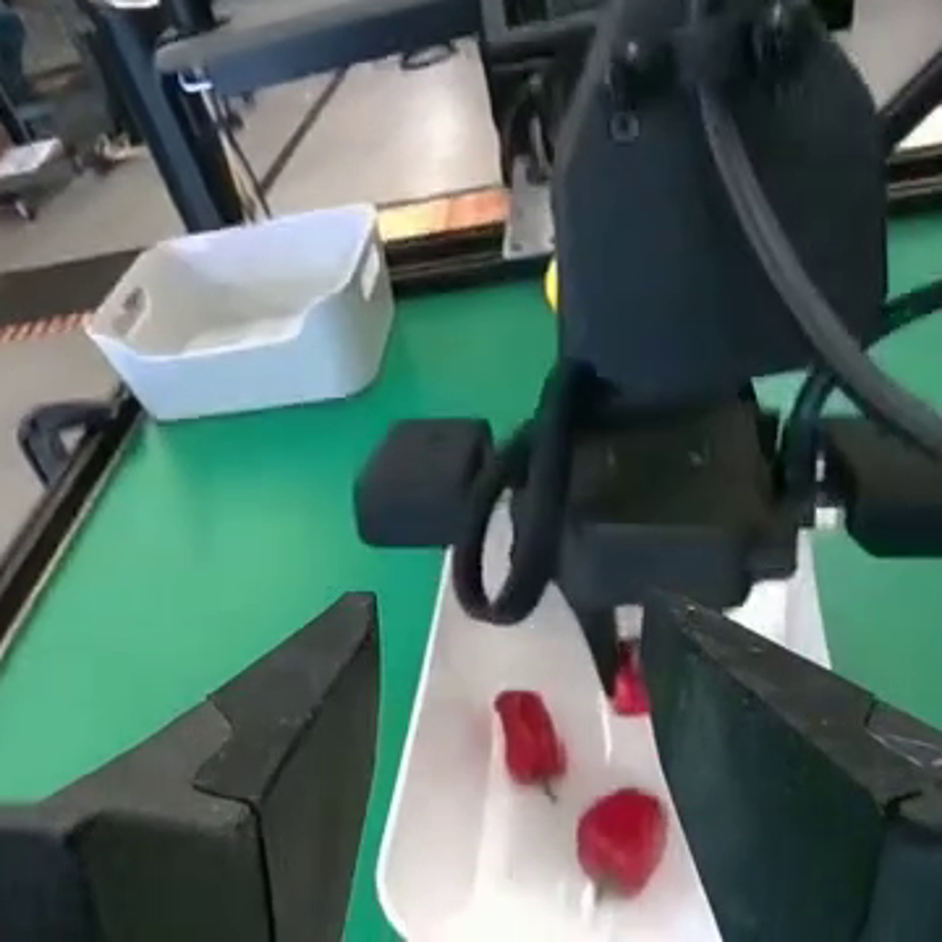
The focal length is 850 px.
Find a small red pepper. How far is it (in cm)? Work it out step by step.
Pixel: (537, 757)
Endpoints: (522, 691), (541, 786)
Size in pixels = √((541 − 522)² + (786 − 691)²) = 97 px
True size ≈ 3.6 cm
Depth = focal length × true size / size in pixels = 850 × 3.6 / 97 = 31.5 cm
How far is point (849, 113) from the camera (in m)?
0.15
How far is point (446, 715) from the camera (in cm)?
31.3
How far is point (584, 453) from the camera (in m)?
0.21
